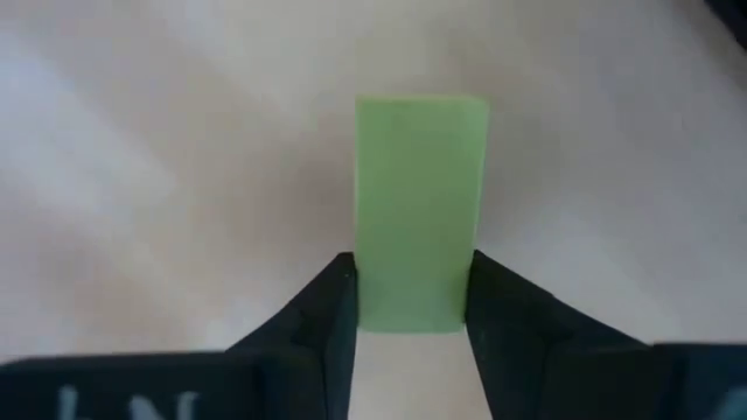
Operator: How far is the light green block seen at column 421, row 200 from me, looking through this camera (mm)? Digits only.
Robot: 91
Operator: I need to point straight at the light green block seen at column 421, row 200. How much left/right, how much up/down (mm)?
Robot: right: 2 / up: 26
